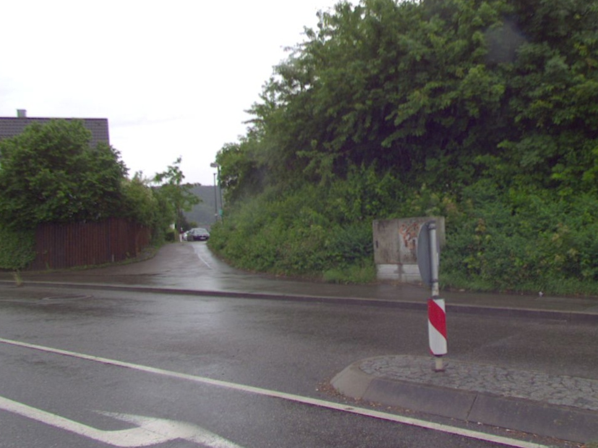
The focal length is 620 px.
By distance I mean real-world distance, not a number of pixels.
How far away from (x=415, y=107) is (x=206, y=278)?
7879 millimetres

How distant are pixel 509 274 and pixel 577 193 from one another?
339cm

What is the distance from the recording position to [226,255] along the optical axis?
23103 millimetres

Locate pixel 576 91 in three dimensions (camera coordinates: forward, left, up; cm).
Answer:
(1466, -679, 317)

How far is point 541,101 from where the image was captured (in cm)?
1449

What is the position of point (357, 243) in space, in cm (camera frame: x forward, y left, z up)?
(1609, -154, -51)

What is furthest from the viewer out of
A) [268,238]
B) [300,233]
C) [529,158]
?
[268,238]

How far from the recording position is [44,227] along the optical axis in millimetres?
23440

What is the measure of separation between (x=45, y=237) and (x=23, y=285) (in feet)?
14.1

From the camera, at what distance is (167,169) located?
156ft

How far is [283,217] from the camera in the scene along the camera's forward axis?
2059cm

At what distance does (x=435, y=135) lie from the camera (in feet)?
58.6

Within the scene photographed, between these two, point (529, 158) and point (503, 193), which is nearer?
point (529, 158)

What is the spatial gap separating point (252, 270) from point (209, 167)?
11.1 m

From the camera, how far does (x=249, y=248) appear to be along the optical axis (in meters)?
20.1

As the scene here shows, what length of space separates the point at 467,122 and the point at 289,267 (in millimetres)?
6309

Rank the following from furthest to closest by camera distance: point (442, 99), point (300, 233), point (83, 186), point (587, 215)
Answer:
1. point (83, 186)
2. point (300, 233)
3. point (442, 99)
4. point (587, 215)

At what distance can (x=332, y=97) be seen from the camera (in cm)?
1758

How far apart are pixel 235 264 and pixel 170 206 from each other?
26.5 m

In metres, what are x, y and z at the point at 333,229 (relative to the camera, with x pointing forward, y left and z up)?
(17.31, -0.98, -0.15)

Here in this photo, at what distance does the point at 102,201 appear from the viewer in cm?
2343

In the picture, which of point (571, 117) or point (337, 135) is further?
point (337, 135)

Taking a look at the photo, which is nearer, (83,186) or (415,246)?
(415,246)
